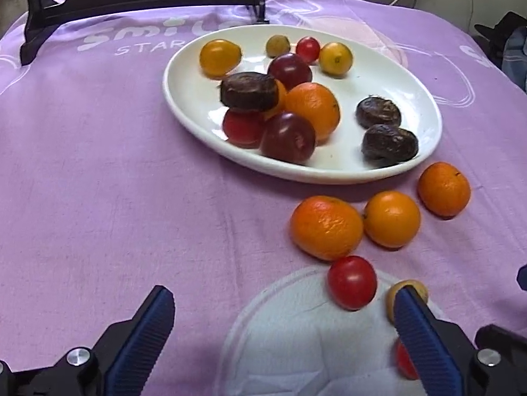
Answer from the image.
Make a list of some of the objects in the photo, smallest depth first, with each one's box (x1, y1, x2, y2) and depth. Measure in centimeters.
red cherry tomato: [395, 339, 419, 381]; 15.5 cm
red cherry tomato: [327, 255, 377, 311]; 17.3 cm
dark brown dried mushroom: [220, 72, 279, 112]; 20.6 cm
red cherry tomato: [222, 109, 265, 148]; 22.3 cm
dark brown dried mushroom: [361, 124, 418, 164]; 22.4 cm
white oval plate: [163, 25, 442, 184]; 26.9 cm
dark brown dried mushroom: [356, 96, 401, 129]; 27.1 cm
red cherry tomato: [295, 36, 321, 65]; 33.5 cm

